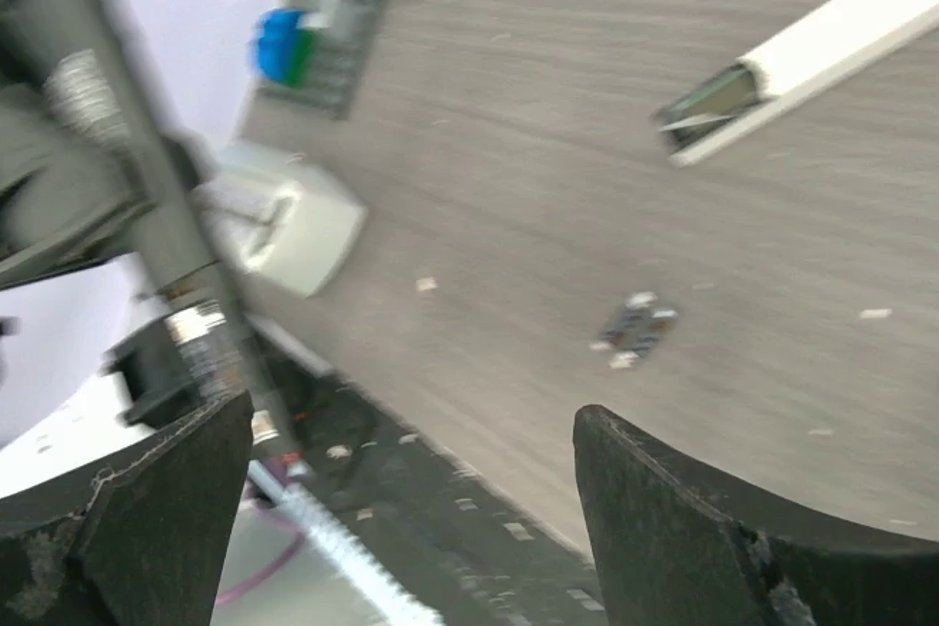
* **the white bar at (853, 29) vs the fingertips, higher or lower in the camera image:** higher
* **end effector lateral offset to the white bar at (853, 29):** 20.8 cm right
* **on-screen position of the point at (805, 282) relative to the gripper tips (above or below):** above
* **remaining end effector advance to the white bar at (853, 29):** 22.0 cm
